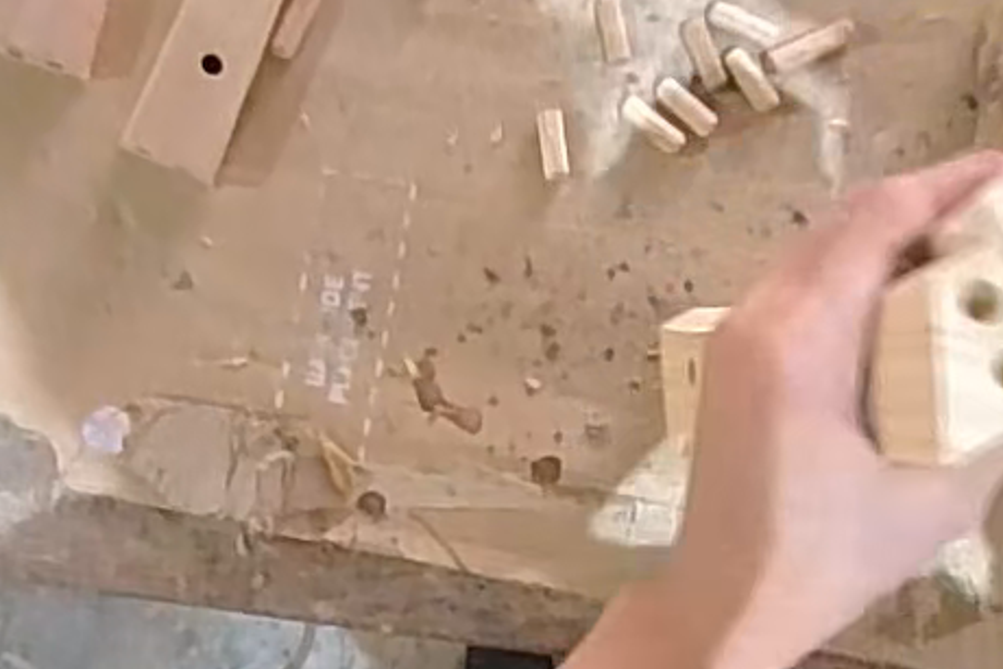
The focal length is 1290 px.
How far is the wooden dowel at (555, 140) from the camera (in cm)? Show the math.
Endpoints: (548, 108), (557, 182)
True size ≈ 3.2 cm
Apparent size = sqrt((557 - 548)^2 + (182 - 108)^2) = 75 px
Depth = focal length * true size / apparent size = 1290 * 3.2 / 75 = 55.0 cm
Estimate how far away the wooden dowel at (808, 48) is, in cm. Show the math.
Endpoints: (767, 68), (853, 27)
True size ≈ 4.1 cm
Apparent size = sqrt((853 - 767)^2 + (68 - 27)^2) = 95 px
Depth = focal length * true size / apparent size = 1290 * 4.1 / 95 = 55.7 cm
